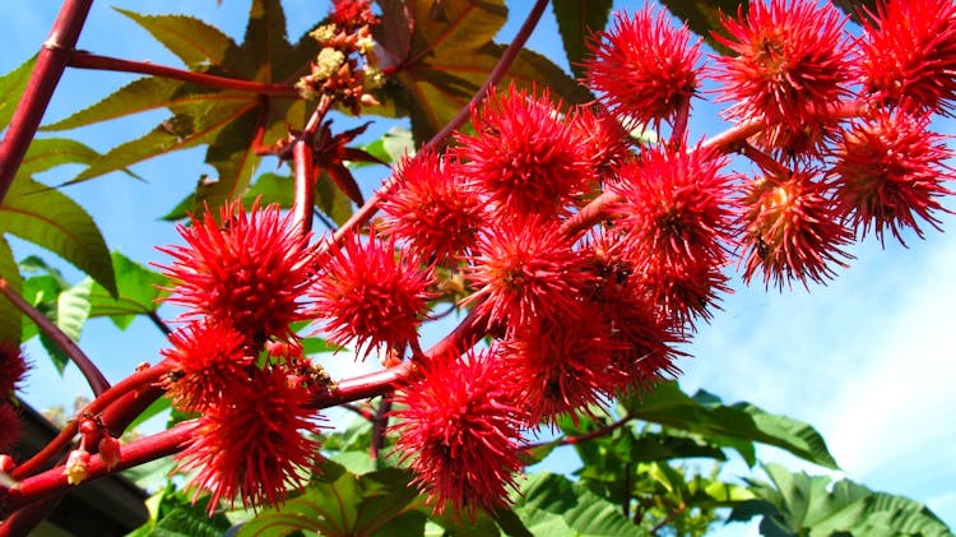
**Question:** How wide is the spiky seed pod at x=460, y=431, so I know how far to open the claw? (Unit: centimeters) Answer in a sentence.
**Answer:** The true width of the spiky seed pod at x=460, y=431 is 2.8 centimetres.

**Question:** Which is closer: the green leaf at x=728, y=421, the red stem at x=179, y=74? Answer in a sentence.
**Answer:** Comparing the green leaf at x=728, y=421 and the red stem at x=179, y=74, the smaller distance from the camera belongs to the red stem.

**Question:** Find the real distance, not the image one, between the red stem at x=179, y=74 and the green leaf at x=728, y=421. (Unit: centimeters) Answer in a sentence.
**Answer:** The estimated distance from the green leaf at x=728, y=421 to the red stem at x=179, y=74 is 29.9 centimetres.

